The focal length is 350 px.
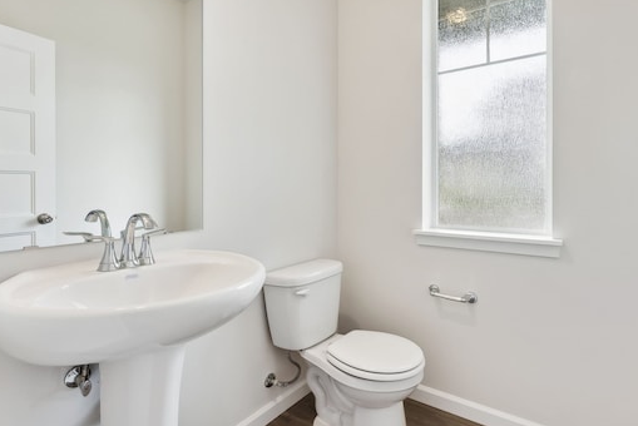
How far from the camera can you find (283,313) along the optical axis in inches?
62.4

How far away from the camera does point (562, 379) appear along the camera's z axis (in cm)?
139

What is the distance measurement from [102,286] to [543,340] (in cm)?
159

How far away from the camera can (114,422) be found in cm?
102

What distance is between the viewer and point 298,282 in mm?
1559

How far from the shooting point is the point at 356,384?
1.35 m

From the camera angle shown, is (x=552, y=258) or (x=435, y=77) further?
(x=435, y=77)

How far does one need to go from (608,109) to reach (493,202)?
568mm

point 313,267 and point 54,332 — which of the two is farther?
point 313,267

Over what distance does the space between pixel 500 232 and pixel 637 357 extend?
2.12 ft

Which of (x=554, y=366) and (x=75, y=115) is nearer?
(x=75, y=115)

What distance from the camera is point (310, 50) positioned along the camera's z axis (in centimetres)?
180

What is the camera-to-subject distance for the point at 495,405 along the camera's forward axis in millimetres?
1568

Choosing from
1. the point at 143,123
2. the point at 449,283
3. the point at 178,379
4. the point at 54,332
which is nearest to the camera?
the point at 54,332

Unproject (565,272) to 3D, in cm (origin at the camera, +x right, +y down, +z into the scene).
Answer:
(99, 24, 134)

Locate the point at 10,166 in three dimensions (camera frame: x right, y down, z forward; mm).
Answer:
(-782, -125, 972)

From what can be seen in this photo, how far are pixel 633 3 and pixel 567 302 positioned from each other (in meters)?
1.15

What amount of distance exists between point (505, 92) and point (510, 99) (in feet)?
0.15

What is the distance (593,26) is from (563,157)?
0.50 meters

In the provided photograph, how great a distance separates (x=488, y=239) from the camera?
150 cm

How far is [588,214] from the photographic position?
50.4 inches

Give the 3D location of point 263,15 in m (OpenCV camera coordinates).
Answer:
(-0.24, -0.88, 1.55)

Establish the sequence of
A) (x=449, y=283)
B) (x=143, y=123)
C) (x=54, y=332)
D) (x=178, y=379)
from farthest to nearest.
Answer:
(x=449, y=283) > (x=143, y=123) > (x=178, y=379) > (x=54, y=332)
